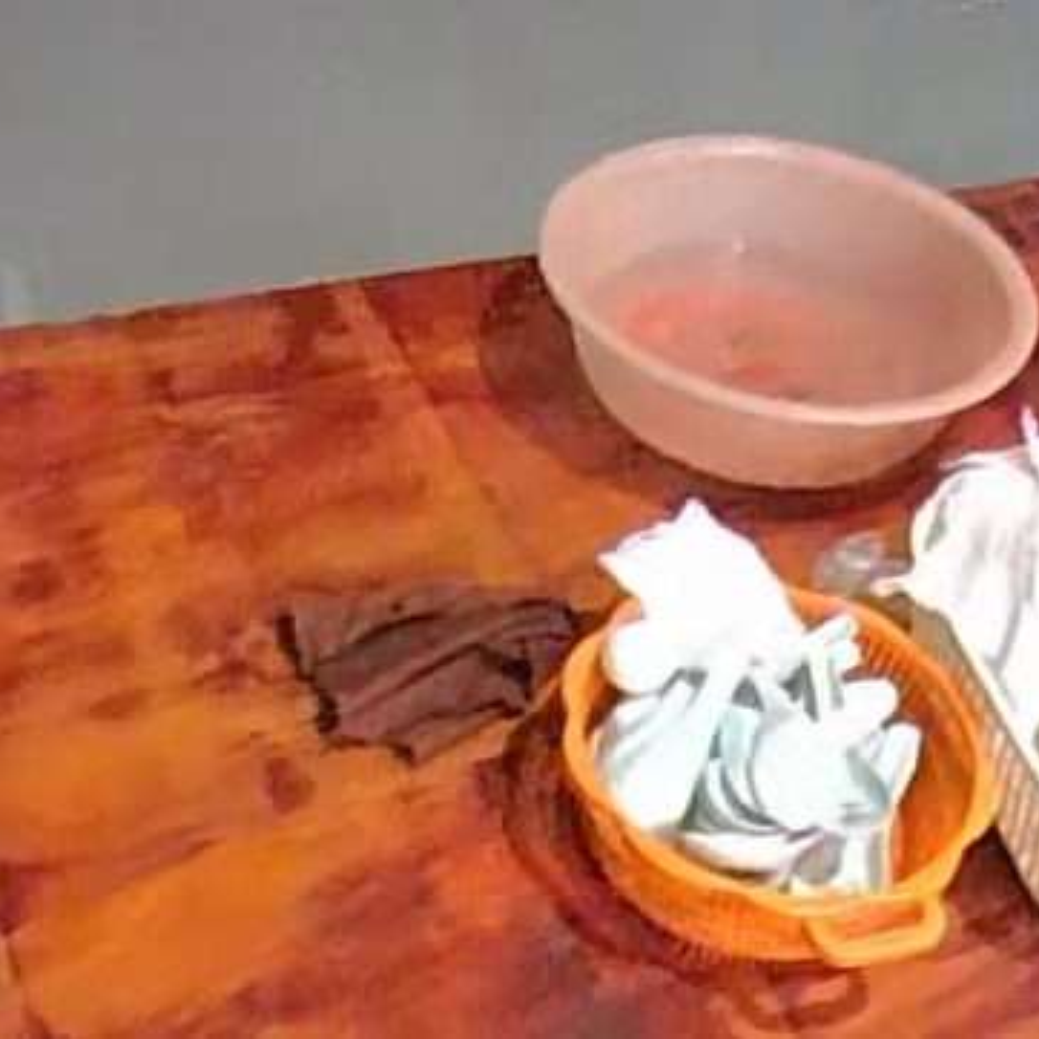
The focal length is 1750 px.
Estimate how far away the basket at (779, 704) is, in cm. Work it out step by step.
Edge pixels: (694, 498), (694, 946)
Physical span: about 23.8 cm
Span in the image = 946 - 498 = 448 px
Distance = focal length * physical span / span in the image = 1750 * 23.8 / 448 = 93.0 cm
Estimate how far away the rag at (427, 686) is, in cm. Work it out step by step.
Edge pixels: (284, 655), (580, 628)
Physical span: about 16.9 cm
Span in the image = sqrt((580 - 284)^2 + (655 - 628)^2) = 297 px
Distance = focal length * physical span / span in the image = 1750 * 16.9 / 297 = 99.6 cm
